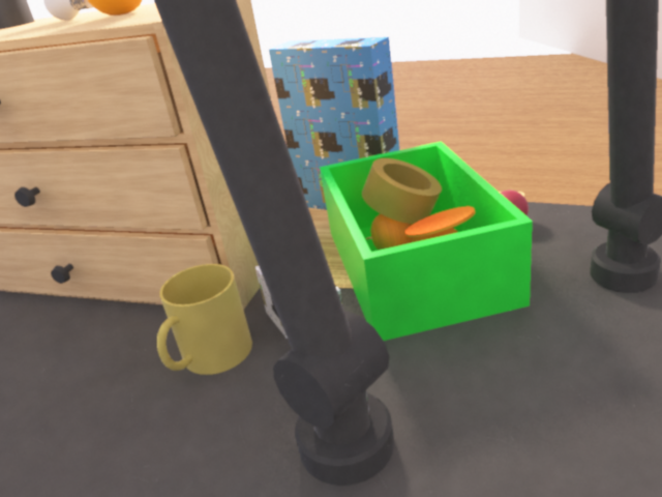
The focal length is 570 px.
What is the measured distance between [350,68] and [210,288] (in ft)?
1.292

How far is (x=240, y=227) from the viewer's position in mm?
782

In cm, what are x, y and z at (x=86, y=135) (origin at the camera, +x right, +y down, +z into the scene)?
(-30.3, -14.0, 70.3)

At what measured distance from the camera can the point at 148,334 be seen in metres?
0.781

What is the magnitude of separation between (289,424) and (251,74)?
36.7 cm

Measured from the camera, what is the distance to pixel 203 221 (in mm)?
724

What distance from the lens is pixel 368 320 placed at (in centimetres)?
71.0

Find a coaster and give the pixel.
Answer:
(440, 222)

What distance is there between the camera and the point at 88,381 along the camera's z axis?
0.713 meters

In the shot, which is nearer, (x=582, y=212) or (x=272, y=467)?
(x=272, y=467)

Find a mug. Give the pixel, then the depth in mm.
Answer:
(206, 323), 654 mm

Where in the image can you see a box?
[334, 104]

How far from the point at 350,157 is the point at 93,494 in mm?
610

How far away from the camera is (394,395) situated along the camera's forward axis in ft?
2.022

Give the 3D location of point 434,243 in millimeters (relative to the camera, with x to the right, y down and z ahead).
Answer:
(117, -5, 643)

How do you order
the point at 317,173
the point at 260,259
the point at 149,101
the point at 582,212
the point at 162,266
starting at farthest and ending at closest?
the point at 317,173 > the point at 582,212 > the point at 162,266 > the point at 149,101 > the point at 260,259

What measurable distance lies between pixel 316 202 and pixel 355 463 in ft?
1.960

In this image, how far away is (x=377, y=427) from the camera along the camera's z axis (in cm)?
53.6

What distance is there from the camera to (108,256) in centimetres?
80.6

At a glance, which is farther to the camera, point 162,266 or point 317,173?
point 317,173
